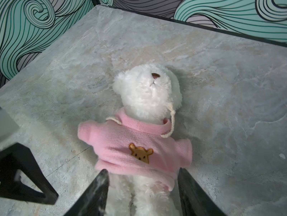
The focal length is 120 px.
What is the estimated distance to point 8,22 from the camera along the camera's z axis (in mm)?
445

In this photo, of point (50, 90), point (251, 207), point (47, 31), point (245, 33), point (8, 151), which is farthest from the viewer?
point (47, 31)

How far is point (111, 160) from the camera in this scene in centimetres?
15.5

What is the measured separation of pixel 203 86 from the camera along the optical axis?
0.969 feet

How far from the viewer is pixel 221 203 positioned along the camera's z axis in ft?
0.656

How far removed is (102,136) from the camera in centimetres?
16.7

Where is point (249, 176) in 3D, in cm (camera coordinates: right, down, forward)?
(18.0, 10.8, 20.8)

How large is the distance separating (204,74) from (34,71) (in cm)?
60.6

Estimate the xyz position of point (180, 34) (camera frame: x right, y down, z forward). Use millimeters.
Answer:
(118, -224, 391)

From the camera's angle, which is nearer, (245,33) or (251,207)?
(251,207)

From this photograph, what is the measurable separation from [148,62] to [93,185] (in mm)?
341

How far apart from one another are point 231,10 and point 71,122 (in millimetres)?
535

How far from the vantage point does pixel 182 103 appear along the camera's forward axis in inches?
11.30

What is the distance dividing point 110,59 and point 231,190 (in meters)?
0.431

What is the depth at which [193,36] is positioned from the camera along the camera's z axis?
14.78 inches

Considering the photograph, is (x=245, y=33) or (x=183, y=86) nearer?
(x=183, y=86)

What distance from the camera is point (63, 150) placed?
297mm

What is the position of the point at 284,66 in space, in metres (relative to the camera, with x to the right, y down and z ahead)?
(0.323, -0.089, 0.277)

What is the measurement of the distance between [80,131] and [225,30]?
18.99 inches

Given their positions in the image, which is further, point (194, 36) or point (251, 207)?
point (194, 36)

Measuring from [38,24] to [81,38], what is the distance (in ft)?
0.661

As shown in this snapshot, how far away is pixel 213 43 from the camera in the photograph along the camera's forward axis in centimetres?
34.7

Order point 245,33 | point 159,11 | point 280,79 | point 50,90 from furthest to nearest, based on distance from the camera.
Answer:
point 159,11 → point 50,90 → point 245,33 → point 280,79
